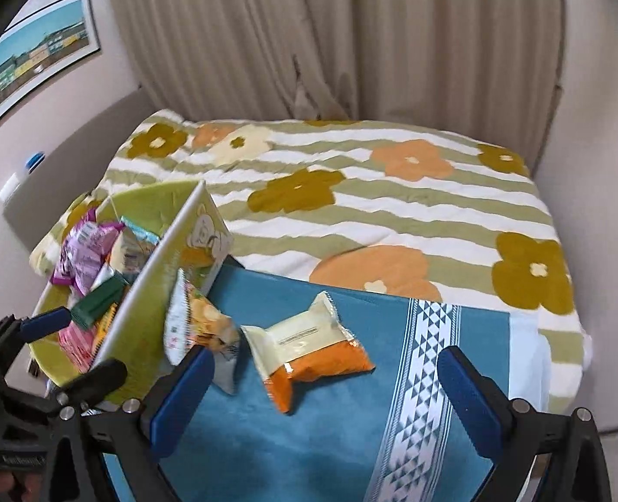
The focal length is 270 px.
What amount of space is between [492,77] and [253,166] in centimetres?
108.6

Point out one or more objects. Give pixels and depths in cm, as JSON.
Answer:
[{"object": "blue cloth", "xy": [280, 454], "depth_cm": 21.4}, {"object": "green box", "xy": [150, 203], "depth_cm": 38.3}, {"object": "striped floral quilt", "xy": [388, 203], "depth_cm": 71.1}]

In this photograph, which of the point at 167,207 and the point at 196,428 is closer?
the point at 196,428

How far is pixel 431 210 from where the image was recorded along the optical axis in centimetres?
67.2

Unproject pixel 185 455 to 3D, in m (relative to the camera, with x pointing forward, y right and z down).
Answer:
(0.214, -0.148, 0.230)

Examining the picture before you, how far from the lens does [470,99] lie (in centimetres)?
88.4

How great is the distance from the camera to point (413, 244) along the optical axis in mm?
604

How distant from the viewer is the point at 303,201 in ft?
2.442

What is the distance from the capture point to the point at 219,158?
99.2cm

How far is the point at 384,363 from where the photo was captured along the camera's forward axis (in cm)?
26.6

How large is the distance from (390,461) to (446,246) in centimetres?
51.1

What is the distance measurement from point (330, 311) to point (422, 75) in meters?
1.101

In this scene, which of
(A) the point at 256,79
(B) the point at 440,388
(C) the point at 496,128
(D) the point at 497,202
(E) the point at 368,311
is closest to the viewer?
(B) the point at 440,388

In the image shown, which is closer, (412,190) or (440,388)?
(440,388)

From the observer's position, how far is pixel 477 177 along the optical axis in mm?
737

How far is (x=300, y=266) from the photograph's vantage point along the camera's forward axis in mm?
599

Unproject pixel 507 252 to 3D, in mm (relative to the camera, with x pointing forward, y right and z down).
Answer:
(527, 487, -6)

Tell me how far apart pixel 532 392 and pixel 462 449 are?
10.3cm
